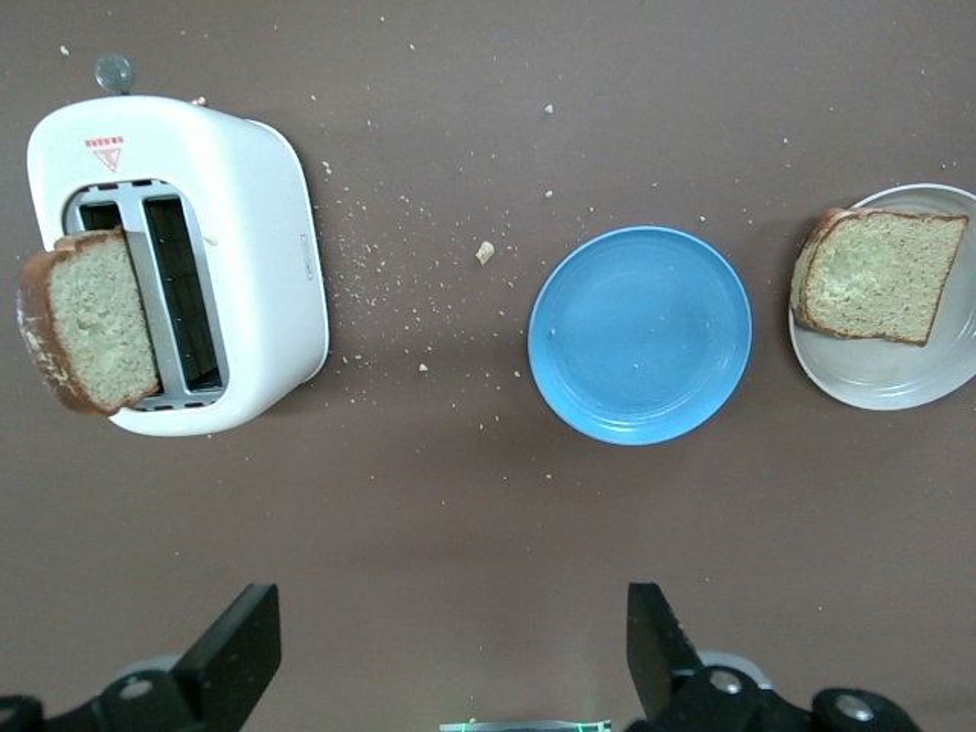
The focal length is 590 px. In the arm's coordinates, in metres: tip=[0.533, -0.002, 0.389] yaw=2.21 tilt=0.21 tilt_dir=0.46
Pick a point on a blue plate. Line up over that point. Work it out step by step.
Blue plate: at (642, 321)
Spot straight below the gripper: (497, 316)
Gap right in the image ≈ 0.132 m
Gap up in the image ≈ -0.005 m
Image right, in the arm's axes = (cos(yaw), sin(yaw)) = (cos(2.21), sin(2.21)) = (-0.597, 0.803)
Image up, in the arm's axes = (-sin(yaw), cos(yaw)) = (-0.803, -0.597)
Move = gap right × image right + gap up × image up = 0.132 × (-0.597, 0.803) + (-0.005) × (-0.803, -0.597) = (-0.075, 0.109) m
Goal = tip + move = (0.533, -0.002) + (-0.075, 0.109) = (0.458, 0.107) m
Length of the move = √((-0.075)² + 0.109²) = 0.132 m
Already lined up (within 0.02 m)? 0.132 ≥ 0.02, so no
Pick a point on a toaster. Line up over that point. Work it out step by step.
Toaster: at (202, 183)
Spot straight below the gripper: (497, 316)
Gap right in the image ≈ -0.176 m
Gap up in the image ≈ 0.118 m
Image right, in the arm's axes = (cos(yaw), sin(yaw)) = (cos(2.21), sin(2.21)) = (-0.597, 0.803)
Image up, in the arm's axes = (-sin(yaw), cos(yaw)) = (-0.803, -0.597)
Move = gap right × image right + gap up × image up = -0.176 × (-0.597, 0.803) + 0.118 × (-0.803, -0.597) = (0.010, -0.212) m
Goal = tip + move = (0.533, -0.002) + (0.010, -0.212) = (0.543, -0.214) m
Length of the move = √(0.010² + (-0.212)²) = 0.212 m
Already lined up (within 0.02 m)? 0.212 ≥ 0.02, so no
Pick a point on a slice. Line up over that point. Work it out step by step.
Slice: at (80, 301)
Spot straight below the gripper: (497, 316)
Gap right in the image ≈ -0.234 m
Gap up in the image ≈ 0.054 m
Image right, in the arm's axes = (cos(yaw), sin(yaw)) = (cos(2.21), sin(2.21)) = (-0.597, 0.803)
Image up, in the arm's axes = (-sin(yaw), cos(yaw)) = (-0.803, -0.597)
Move = gap right × image right + gap up × image up = -0.234 × (-0.597, 0.803) + 0.054 × (-0.803, -0.597) = (0.096, -0.220) m
Goal = tip + move = (0.533, -0.002) + (0.096, -0.220) = (0.629, -0.222) m
Length of the move = √(0.096² + (-0.220)²) = 0.240 m
Already lined up (within 0.02 m)? 0.240 ≥ 0.02, so no
